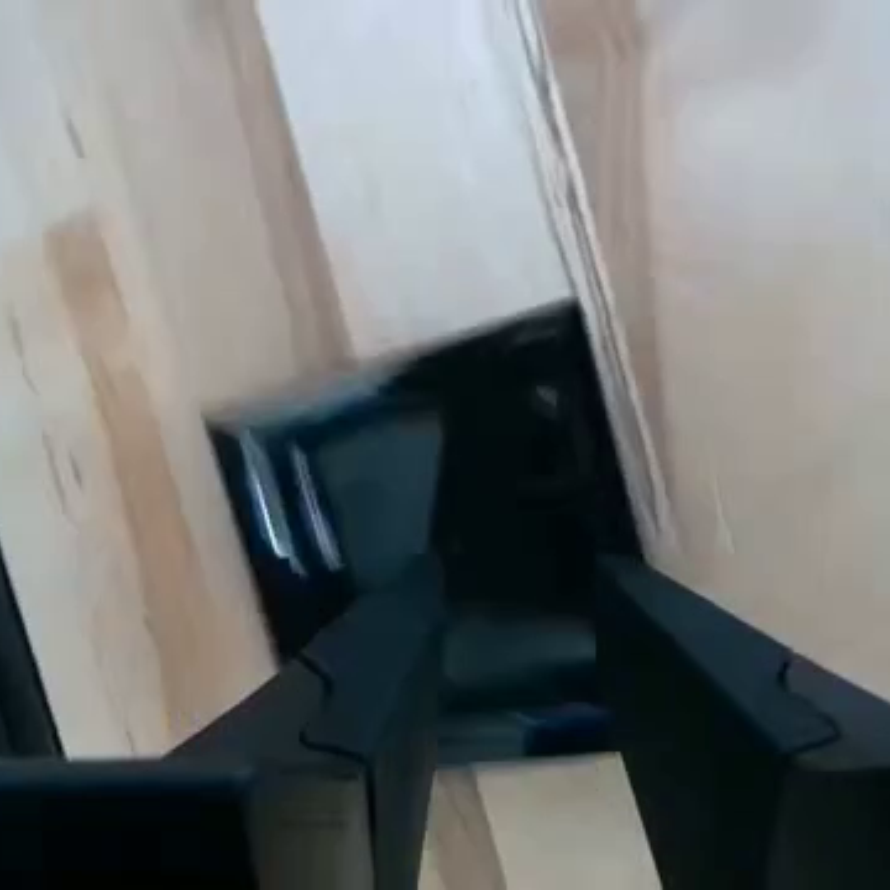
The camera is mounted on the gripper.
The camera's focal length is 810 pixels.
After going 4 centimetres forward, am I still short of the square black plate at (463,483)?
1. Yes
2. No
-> 2.
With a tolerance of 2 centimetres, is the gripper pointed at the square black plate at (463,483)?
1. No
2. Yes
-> 2.
